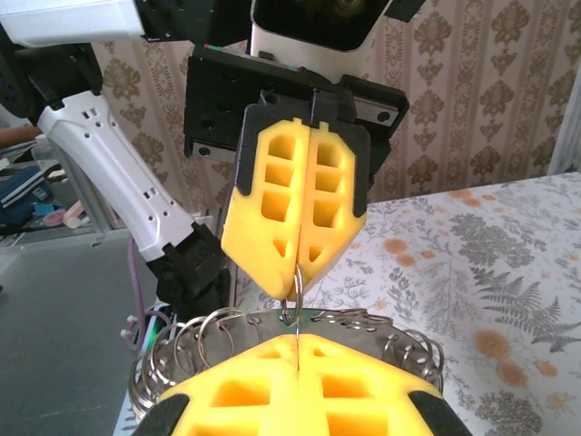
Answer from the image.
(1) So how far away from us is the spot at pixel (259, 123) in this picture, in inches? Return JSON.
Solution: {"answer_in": 5.2}
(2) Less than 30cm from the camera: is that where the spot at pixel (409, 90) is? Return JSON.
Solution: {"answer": false}
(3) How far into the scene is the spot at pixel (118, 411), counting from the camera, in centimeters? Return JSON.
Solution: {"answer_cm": 41.4}
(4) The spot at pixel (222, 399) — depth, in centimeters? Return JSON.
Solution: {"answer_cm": 6.8}
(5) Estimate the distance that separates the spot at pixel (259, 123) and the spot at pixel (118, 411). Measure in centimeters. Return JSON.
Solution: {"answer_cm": 43.2}
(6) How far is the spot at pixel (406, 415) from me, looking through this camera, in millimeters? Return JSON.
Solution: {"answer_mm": 57}
